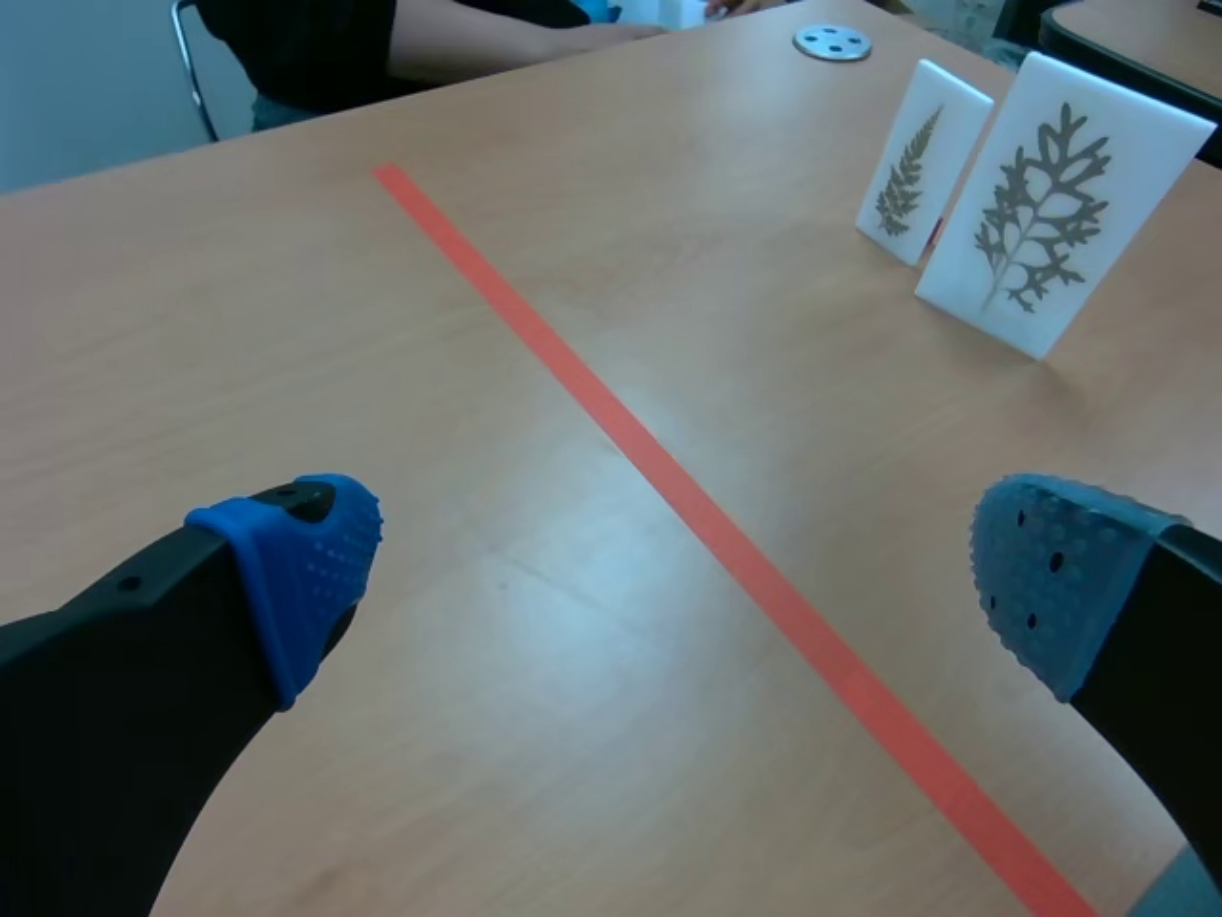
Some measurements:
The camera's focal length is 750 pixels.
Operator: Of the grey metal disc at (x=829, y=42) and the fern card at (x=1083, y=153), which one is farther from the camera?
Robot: the grey metal disc
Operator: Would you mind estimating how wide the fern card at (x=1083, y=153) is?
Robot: around 3.5 inches
